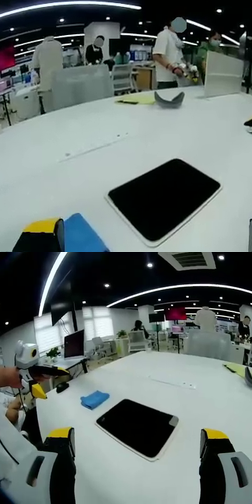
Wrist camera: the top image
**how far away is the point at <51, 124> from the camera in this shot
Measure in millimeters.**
Roughly 781 mm from the viewpoint.

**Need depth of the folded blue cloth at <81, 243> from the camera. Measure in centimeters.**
Depth: 21.7 cm.

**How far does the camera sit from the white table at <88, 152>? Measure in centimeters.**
Depth: 51.2 cm.

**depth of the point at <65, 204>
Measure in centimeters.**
32.0 cm from the camera.

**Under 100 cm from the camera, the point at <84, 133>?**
yes

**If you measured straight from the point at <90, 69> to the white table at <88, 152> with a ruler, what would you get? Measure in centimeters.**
Around 81.5 cm.

